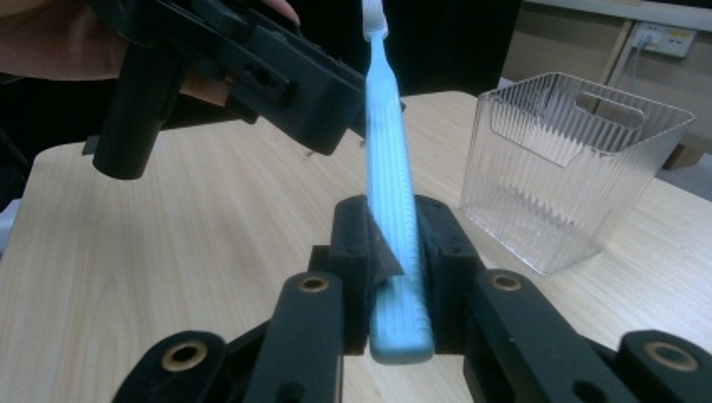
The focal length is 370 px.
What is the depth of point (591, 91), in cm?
28.7
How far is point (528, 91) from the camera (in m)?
0.30
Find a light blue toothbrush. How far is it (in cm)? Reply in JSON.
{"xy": [393, 214], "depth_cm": 8.0}
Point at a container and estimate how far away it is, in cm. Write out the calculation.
Location: (554, 111)
Edge pixels: (495, 237), (603, 85)
Apparent size = sqrt((603 - 495)^2 + (237 - 85)^2) = 186 px
True size: about 14.3 cm
Distance = focal length * true size / apparent size = 370 * 14.3 / 186 = 28.4 cm
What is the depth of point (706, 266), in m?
0.29
